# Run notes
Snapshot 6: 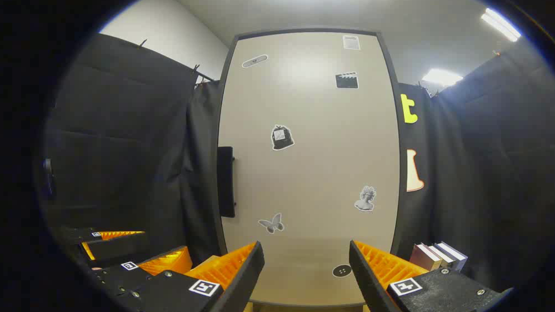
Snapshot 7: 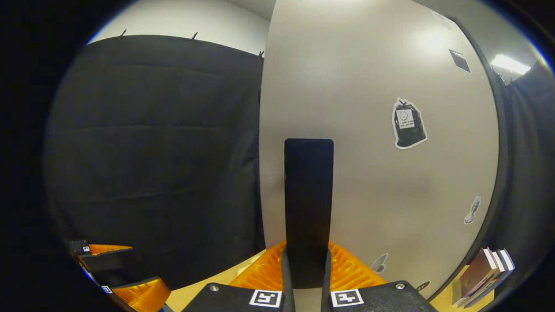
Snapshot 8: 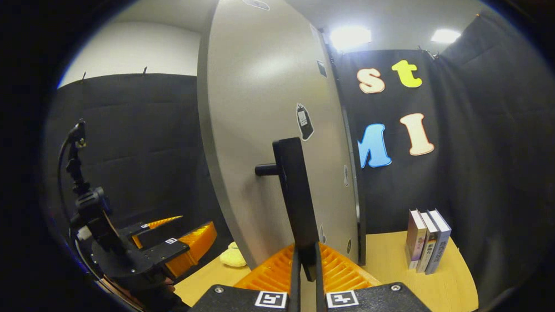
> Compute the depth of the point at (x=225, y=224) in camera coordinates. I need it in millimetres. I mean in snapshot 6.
345 millimeters
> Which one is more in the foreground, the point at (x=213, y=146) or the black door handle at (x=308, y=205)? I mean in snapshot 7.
the black door handle at (x=308, y=205)
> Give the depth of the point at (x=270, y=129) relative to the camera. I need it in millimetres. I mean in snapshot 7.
155 millimeters
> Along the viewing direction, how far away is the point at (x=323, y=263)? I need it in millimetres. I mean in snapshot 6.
291 millimeters
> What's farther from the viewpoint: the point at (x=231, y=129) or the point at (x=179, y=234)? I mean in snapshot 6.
the point at (x=179, y=234)
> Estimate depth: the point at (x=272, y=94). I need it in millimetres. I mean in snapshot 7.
156 millimeters
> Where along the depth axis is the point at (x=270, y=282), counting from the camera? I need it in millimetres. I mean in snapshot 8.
76 millimeters
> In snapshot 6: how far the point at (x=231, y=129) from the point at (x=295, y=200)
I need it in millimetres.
205 millimeters
